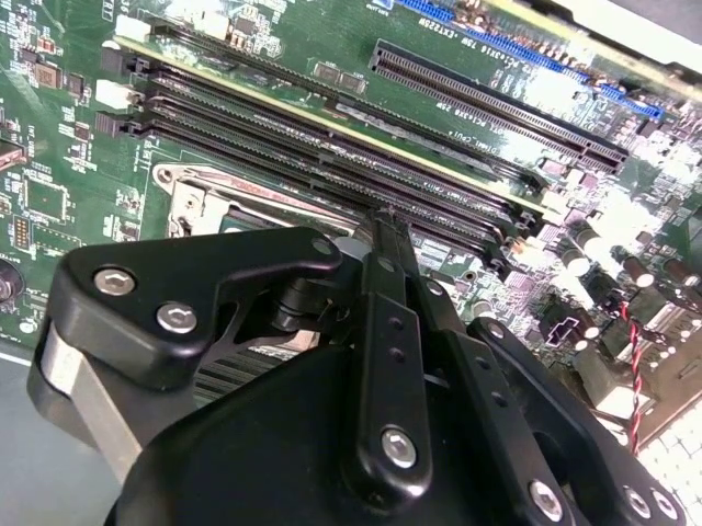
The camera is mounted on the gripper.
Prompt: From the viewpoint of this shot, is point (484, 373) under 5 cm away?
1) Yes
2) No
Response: 2)

